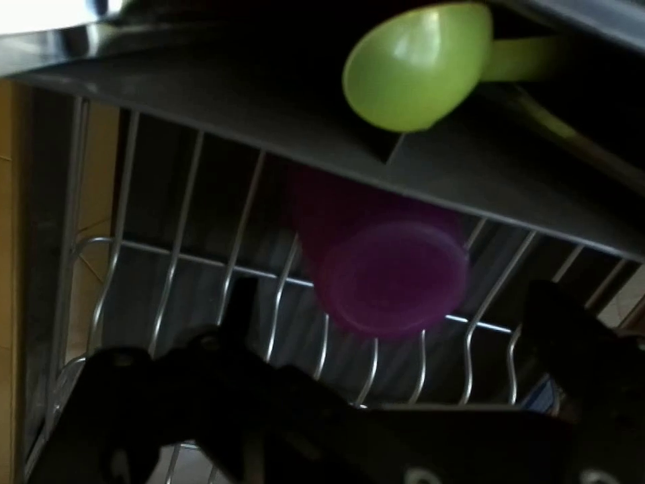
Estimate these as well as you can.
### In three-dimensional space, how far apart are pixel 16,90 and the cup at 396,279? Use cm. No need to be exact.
14 centimetres

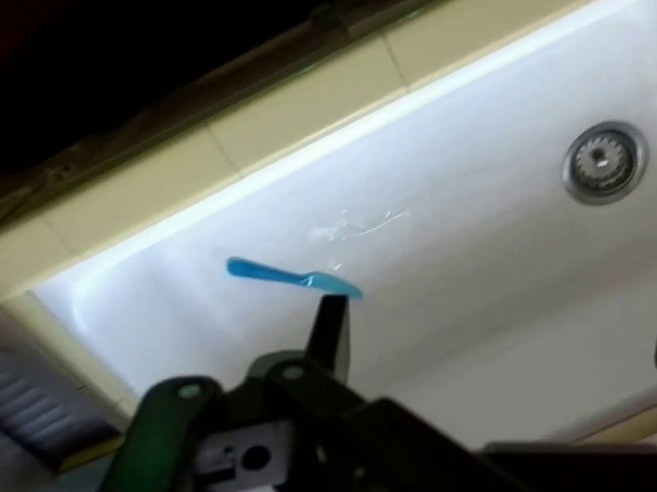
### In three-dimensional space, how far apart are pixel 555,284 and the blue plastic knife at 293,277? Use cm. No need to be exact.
35 centimetres

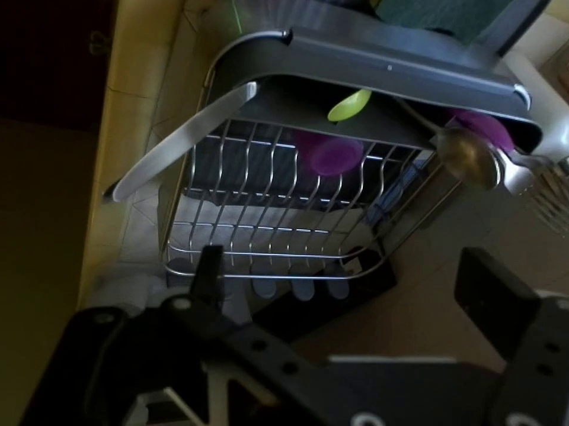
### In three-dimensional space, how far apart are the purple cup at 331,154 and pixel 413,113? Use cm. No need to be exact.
8 centimetres

